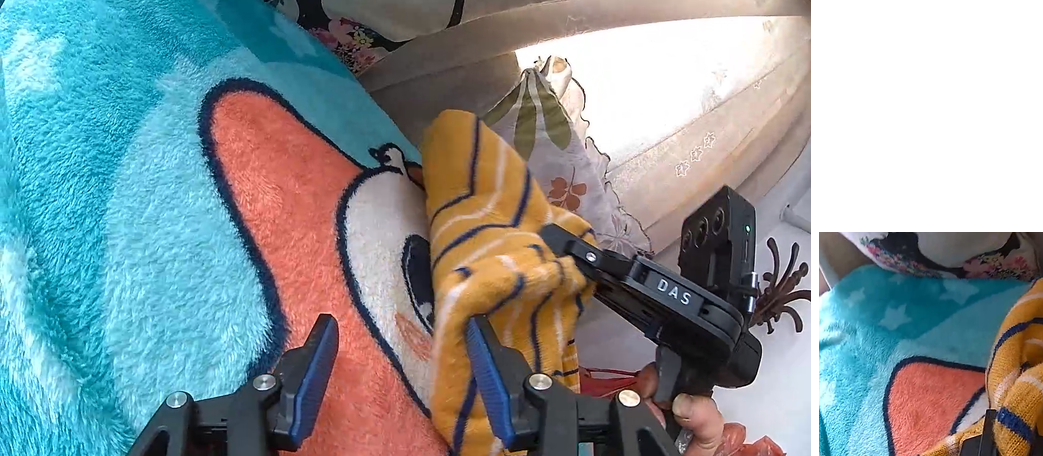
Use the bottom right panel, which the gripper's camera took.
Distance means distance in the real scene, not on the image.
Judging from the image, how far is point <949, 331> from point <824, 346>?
24.2cm.
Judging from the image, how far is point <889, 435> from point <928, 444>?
4.9cm.
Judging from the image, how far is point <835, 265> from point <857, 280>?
9.9cm.
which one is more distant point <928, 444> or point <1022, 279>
Point <1022, 279>.
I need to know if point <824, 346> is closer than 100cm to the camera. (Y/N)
Y.
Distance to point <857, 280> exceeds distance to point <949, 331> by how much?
23.0cm.
